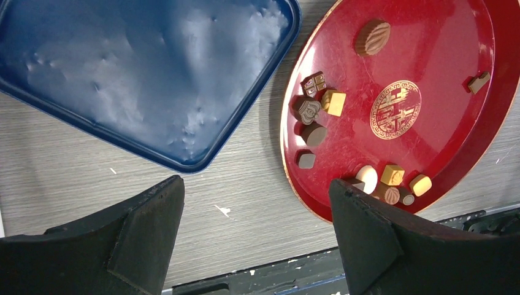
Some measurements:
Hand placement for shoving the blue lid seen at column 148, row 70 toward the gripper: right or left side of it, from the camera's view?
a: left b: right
a: left
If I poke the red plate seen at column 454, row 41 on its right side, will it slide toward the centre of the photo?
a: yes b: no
a: yes
